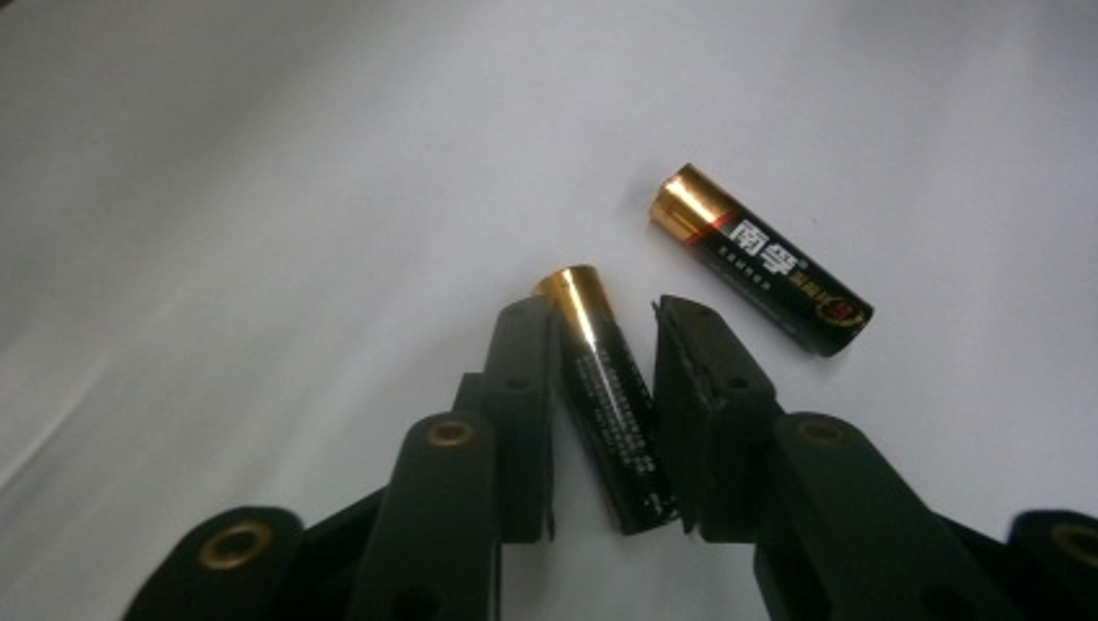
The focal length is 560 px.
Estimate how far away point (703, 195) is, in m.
0.12
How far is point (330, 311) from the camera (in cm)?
11.5
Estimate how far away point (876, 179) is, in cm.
14.1
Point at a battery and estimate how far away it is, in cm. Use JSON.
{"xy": [736, 244], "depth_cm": 11.6}
